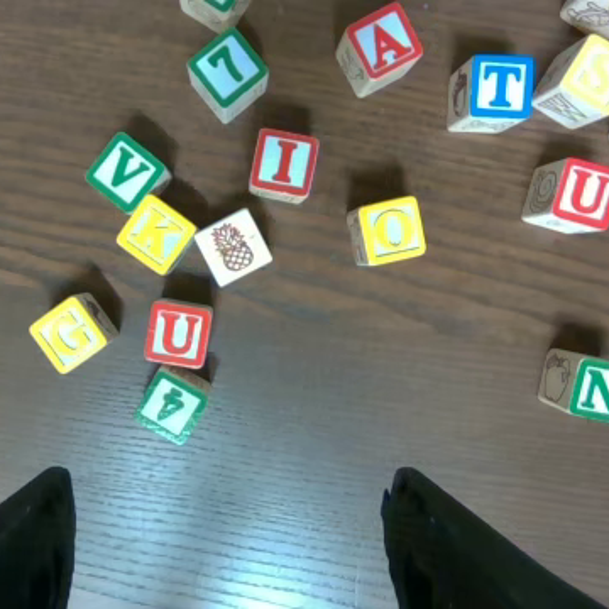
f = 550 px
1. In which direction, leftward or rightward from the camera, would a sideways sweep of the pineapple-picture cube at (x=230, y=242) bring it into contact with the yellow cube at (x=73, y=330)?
Leftward
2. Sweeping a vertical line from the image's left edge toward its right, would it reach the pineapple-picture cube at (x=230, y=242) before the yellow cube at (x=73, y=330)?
No
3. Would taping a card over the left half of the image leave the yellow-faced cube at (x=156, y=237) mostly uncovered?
No
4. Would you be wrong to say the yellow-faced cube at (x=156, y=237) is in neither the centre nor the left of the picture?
Yes
